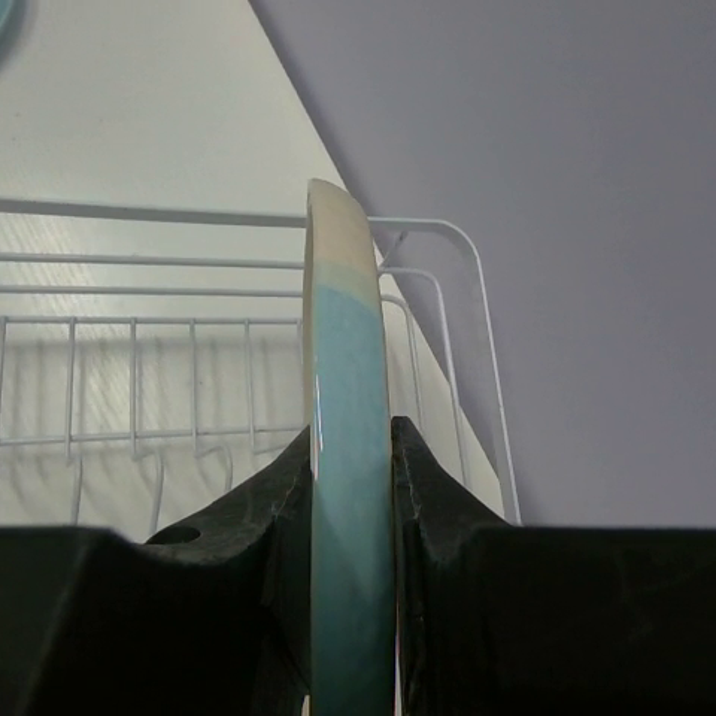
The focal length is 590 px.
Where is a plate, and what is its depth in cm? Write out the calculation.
Location: (345, 336)
Opposite edges: (312, 448), (389, 447)
Size in pixels = sqrt((389 - 312)^2 + (448 - 447)^2) = 77 px
True size ≈ 1.4 cm
Distance from the camera = focal length * true size / size in pixels = 590 * 1.4 / 77 = 10.7 cm
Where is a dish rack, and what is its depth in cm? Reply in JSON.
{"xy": [99, 369], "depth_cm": 31.5}
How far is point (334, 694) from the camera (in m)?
0.09
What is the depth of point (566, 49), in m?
0.21
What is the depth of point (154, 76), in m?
0.37
